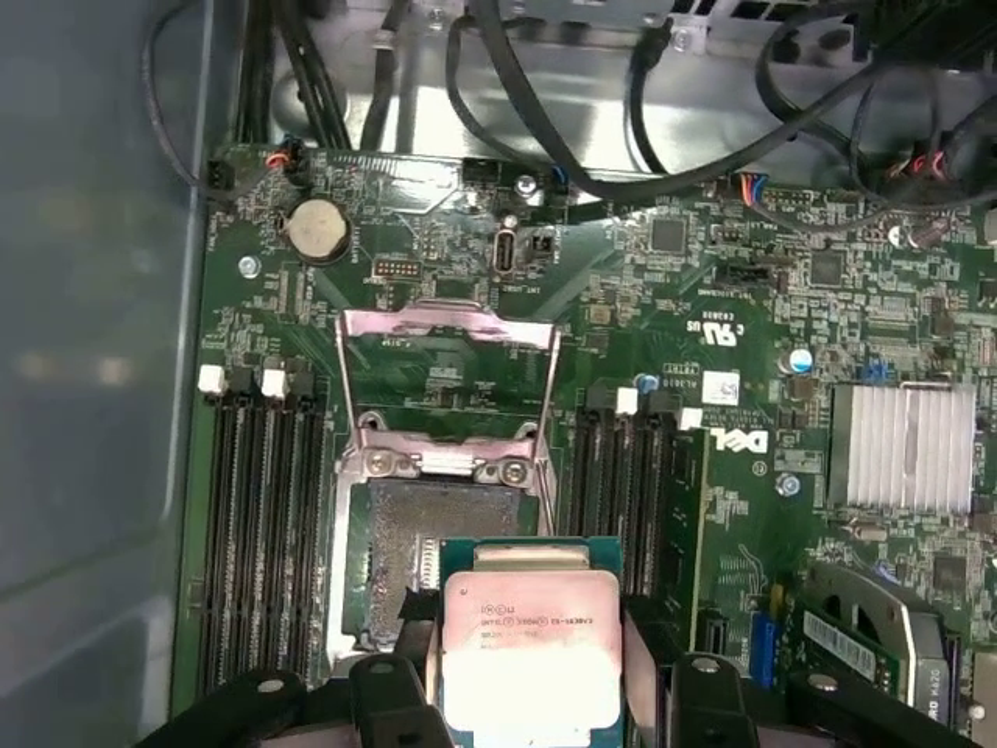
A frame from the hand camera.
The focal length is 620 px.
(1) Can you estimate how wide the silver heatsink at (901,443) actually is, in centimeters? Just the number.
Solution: 5.0
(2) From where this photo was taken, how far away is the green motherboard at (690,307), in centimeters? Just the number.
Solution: 22.0
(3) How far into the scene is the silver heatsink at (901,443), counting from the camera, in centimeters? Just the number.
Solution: 21.2
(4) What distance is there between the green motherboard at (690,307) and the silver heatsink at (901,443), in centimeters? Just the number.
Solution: 8.6
